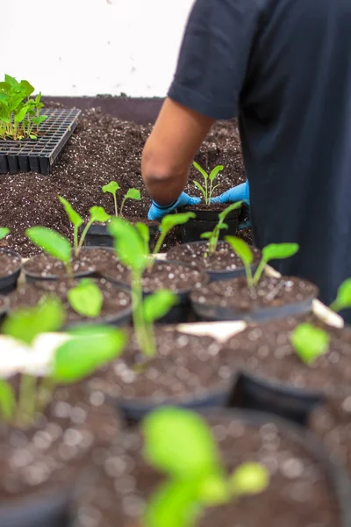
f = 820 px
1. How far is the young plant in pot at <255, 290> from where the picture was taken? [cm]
90.9 centimetres
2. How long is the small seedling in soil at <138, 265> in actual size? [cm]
13.2 centimetres
